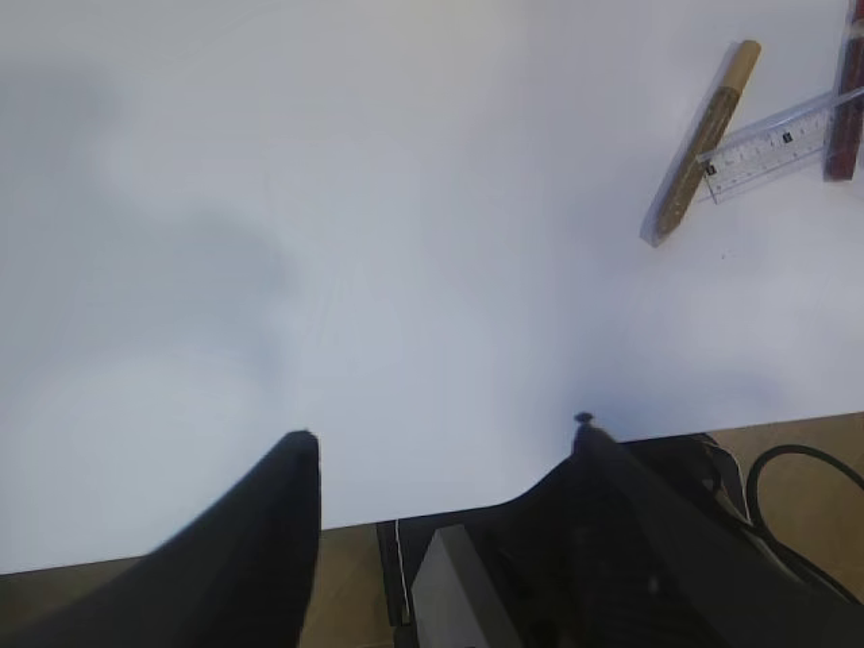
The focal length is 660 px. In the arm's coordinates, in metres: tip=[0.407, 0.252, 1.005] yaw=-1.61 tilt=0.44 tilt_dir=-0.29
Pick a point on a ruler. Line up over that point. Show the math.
Ruler: pixel (785, 142)
Spot straight below the gripper: (386, 385)
Gap right in the image ≈ 0.231 m
Gap up in the image ≈ 0.142 m
Image right, in the arm's axes = (cos(yaw), sin(yaw)) = (cos(-1.61), sin(-1.61)) = (-0.039, -0.999)
Image up, in the arm's axes = (-sin(yaw), cos(yaw)) = (0.999, -0.039)
Move = gap right × image right + gap up × image up = 0.231 × (-0.039, -0.999) + 0.142 × (0.999, -0.039) = (0.133, -0.236) m
New position = tip + move = (0.407, 0.252) + (0.133, -0.236) = (0.540, 0.016) m
Length of the move = √(0.133² + (-0.236)²) = 0.271 m
Lined up to begin with (within 0.02 m)? 0.271 ≥ 0.02, so no
